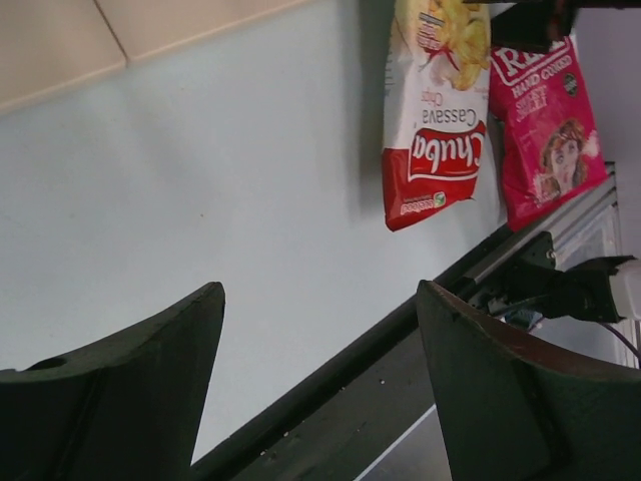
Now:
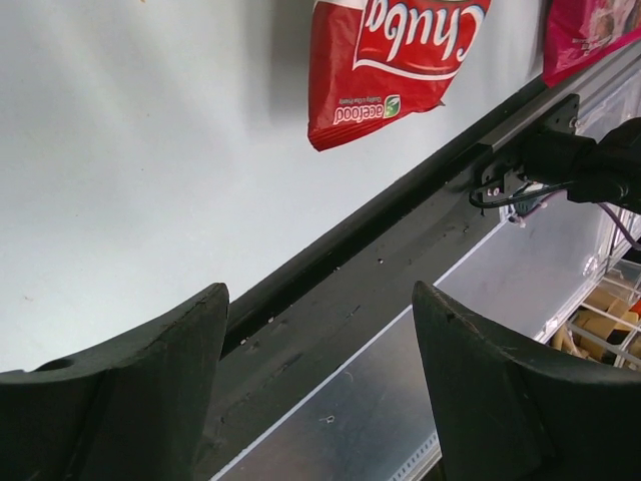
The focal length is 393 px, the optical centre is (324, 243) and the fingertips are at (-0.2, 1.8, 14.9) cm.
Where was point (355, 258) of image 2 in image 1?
[357, 379]
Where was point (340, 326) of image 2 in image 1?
[348, 441]
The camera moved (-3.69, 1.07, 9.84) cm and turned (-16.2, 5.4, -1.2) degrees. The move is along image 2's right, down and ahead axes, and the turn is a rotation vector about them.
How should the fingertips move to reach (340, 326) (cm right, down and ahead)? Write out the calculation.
In image 1: (348, 441)
Lens distortion: small
Corrected for the turn = (348, 441) rotated by (16.2, -5.4, 1.2) degrees = (308, 316)
Disparity in x = 308 - 340 = -32 px
Pixels from centre = 308 - 324 = -16 px
Depth = (focal length * move right - pixels from centre * move ahead) / disparity = (393 * (-3.69) - (-16) * 9.84) / (-32) = (-1450.17 - (-157.44)) / (-32) = -1292.73 / (-32) = 40.4 cm
Right of the camera = (x - centre x) * depth / focal length = (340 - 324) * 40.4 / 393 = 1.6 cm
Down from the camera = (y - centre y) * depth / focal length = (326 - 243) * 40.4 / 393 = 8.5 cm
From the fingertips = (right, down, depth) - fingertips = (1.6, 8.5, 40.4) - (-0.2, 1.8, 14.9) = (1.8, 6.7, 25.5) cm
If I closed now, would that point be between the fingertips? no
